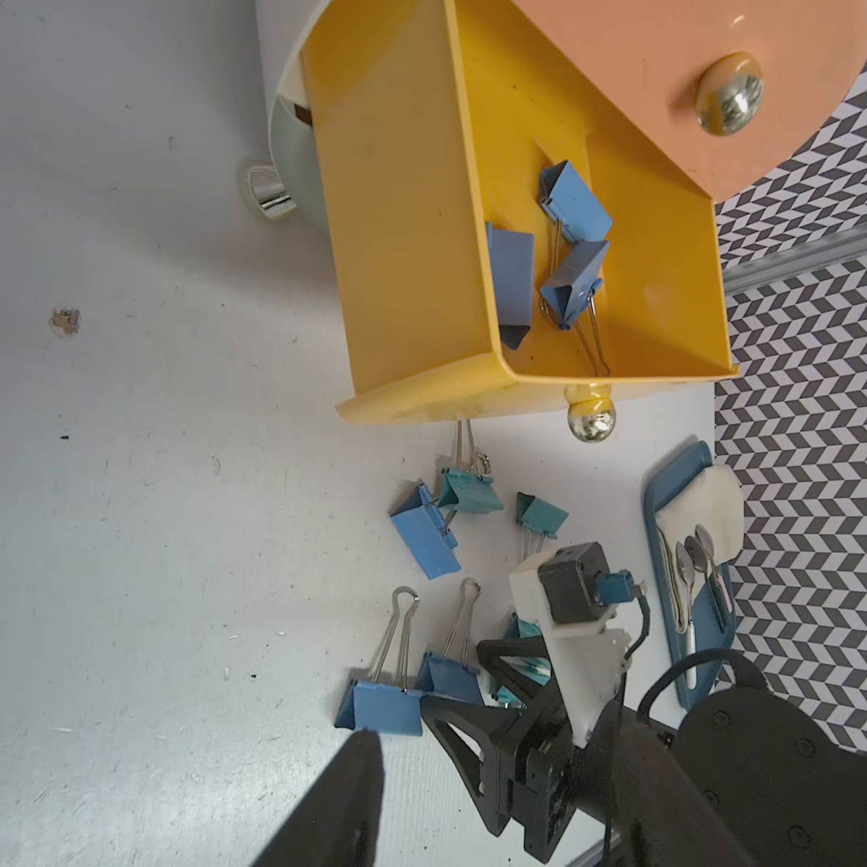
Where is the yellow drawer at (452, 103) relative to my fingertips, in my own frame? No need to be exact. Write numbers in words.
six millimetres to the left, one hundred ten millimetres up and ninety-three millimetres forward
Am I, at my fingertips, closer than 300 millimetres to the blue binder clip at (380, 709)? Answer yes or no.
yes
